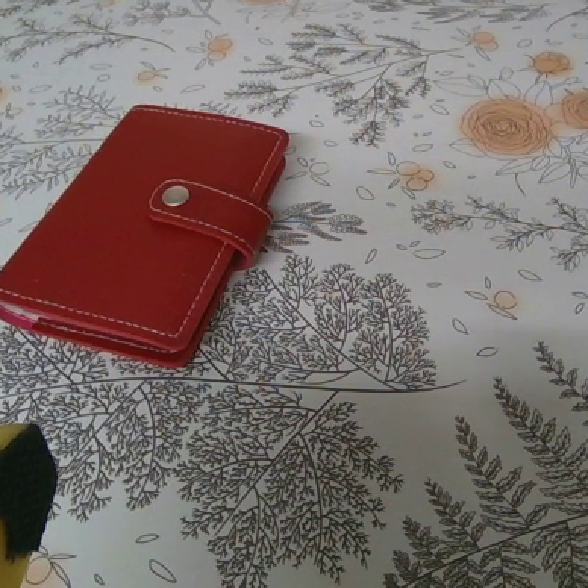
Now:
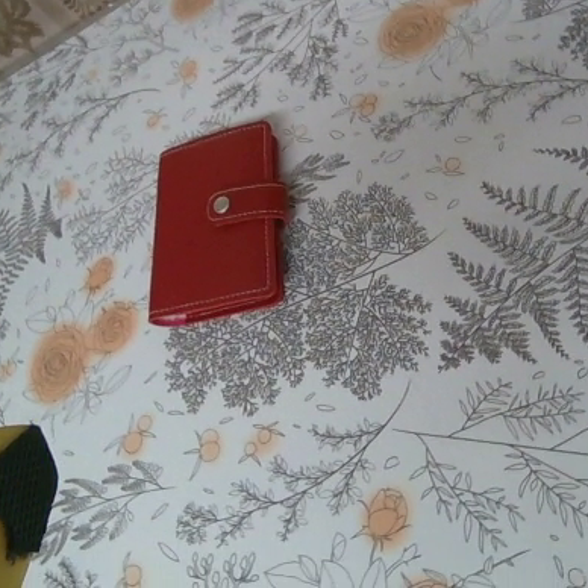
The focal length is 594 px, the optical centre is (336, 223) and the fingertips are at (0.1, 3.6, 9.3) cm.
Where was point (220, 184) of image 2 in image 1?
[188, 173]
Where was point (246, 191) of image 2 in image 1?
[217, 197]
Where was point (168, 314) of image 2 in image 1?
[15, 304]
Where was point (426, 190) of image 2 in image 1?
[456, 316]
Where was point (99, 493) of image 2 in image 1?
out of view
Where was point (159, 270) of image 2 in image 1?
[40, 239]
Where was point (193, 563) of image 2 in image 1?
out of view
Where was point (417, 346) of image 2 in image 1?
[354, 539]
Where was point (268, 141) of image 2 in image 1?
[277, 156]
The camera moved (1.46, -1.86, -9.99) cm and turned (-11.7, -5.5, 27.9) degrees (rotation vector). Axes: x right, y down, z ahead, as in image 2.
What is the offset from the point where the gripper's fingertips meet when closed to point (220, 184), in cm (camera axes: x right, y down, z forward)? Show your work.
Same point in image 1: (188, 173)
Lens distortion: small
Corrected for the turn = (188, 173) rotated by (11.7, 5.5, -27.9) degrees = (207, 117)
Shift in y = 117 - 184 = -67 px
Pixels from centre = 117 - 223 = -106 px
Depth = (focal length * move down - pixels from centre * move ahead) / shift = (594 * (-1.86) - (-106) * (-9.99)) / (-67) = (-1104.84 - 1058.94) / (-67) = -2163.78 / (-67) = 32.3 cm
Right of the camera = (x - centre x) * depth / focal length = (220 - 336) * 32.3 / 594 = -6.3 cm
Down from the camera = (y - centre y) * depth / focal length = (184 - 223) * 32.3 / 594 = -2.1 cm
Offset = (right, down, depth) - fingertips = (-6.3, -2.1, 32.3) - (0.1, 3.6, 9.3) = (-6.4, -5.7, 23.0) cm
Between the fingers? no
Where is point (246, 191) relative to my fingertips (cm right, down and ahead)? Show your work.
Same point in image 1: (217, 197)
Lens distortion: small
Corrected for the turn = (217, 197) rotated by (11.7, 5.5, -27.9) degrees = (244, 125)
Shift in y = 125 - 191 = -66 px
Pixels from centre = 125 - 223 = -98 px
Depth = (focal length * move down - pixels from centre * move ahead) / shift = (594 * (-1.86) - (-98) * (-9.99)) / (-66) = (-1104.84 - 979.02) / (-66) = -2083.86 / (-66) = 31.6 cm
Right of the camera = (x - centre x) * depth / focal length = (246 - 336) * 31.6 / 594 = -4.8 cm
Down from the camera = (y - centre y) * depth / focal length = (191 - 223) * 31.6 / 594 = -1.7 cm
Offset = (right, down, depth) - fingertips = (-4.8, -1.7, 31.6) - (0.1, 3.6, 9.3) = (-4.9, -5.3, 22.3) cm
Between the fingers? no
